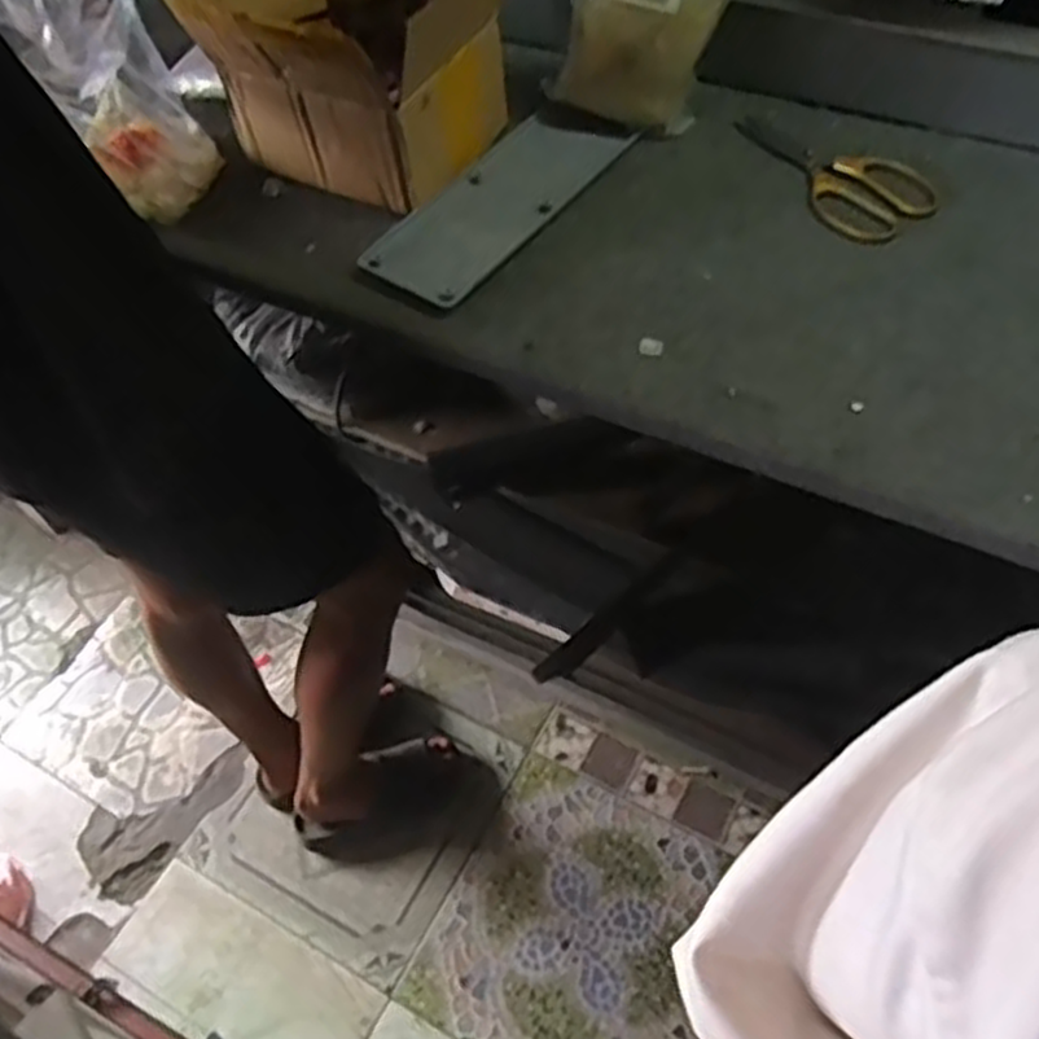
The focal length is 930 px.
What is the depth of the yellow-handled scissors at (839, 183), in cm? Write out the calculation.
Edge pixels: (736, 129), (936, 192)
Physical span across the view ~ 18.3 cm
Apparent span = sqrt((936 - 736)**2 + (192 - 129)**2) = 210 px
Distance from the camera = focal length * physical span / apparent span = 930 * 18.3 / 210 = 81.0 cm
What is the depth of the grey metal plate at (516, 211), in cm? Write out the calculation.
Edge pixels: (413, 296), (605, 124)
Physical span across the view ~ 22.6 cm
Apparent span = sqrt((605 - 413)**2 + (296 - 124)**2) = 258 px
Distance from the camera = focal length * physical span / apparent span = 930 * 22.6 / 258 = 81.5 cm
